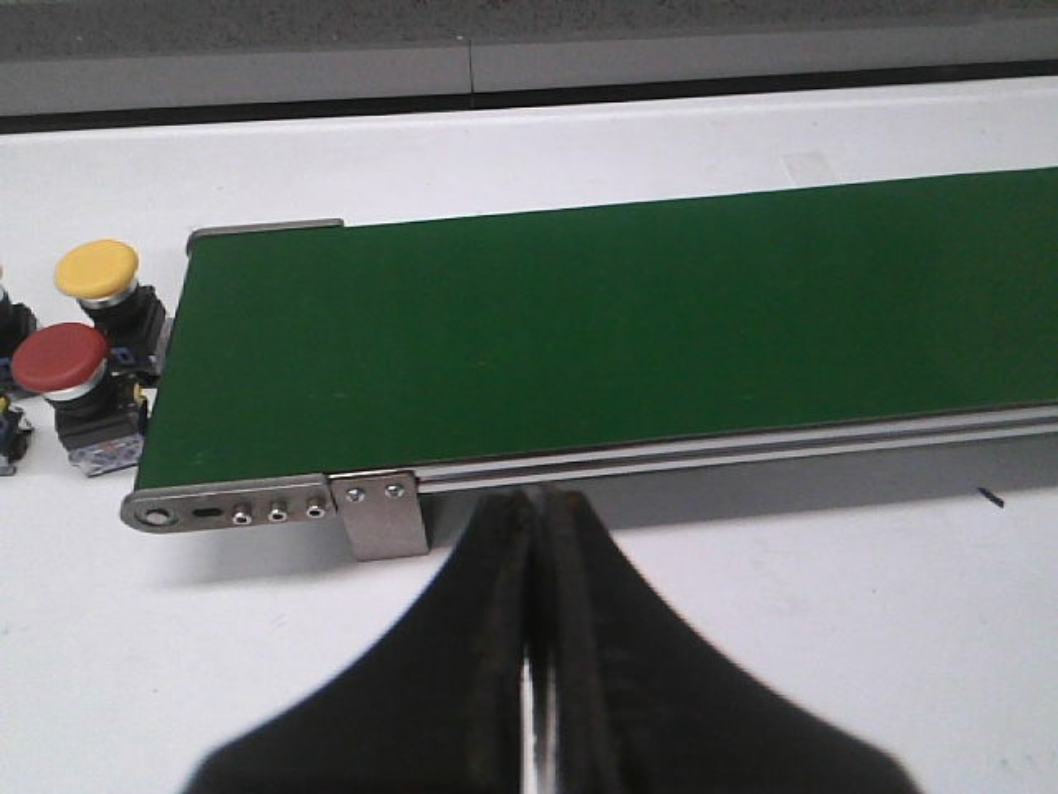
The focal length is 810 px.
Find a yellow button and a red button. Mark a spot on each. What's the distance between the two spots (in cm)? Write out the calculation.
Yellow button: pixel (98, 275), depth: about 39.0 cm
Red button: pixel (65, 361), depth: about 35.6 cm
Gap across the image: about 4.1 cm
Depth gap = 39.0 - 35.6 = 3.4 cm
Total distance = sqrt(gap across the image^2 + depth gap^2) = sqrt(4.1^2 + 3.4^2) = 5.3 cm
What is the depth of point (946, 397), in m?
0.345
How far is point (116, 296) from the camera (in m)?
0.397
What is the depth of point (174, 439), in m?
0.336
